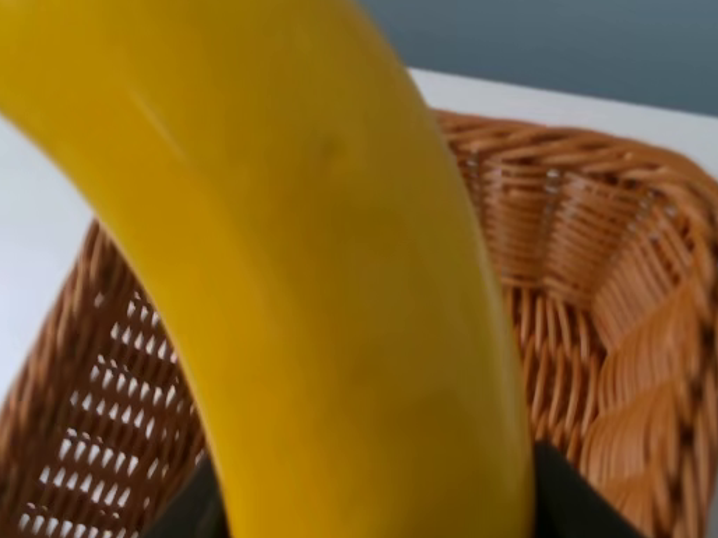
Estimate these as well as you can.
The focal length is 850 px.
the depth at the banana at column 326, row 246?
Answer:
approx. 69 millimeters
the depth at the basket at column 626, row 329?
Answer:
approx. 249 millimeters
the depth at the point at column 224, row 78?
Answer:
approx. 65 millimeters
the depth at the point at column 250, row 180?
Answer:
approx. 66 millimeters
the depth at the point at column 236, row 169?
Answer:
approx. 66 millimeters
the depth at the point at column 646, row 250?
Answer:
approx. 234 millimeters
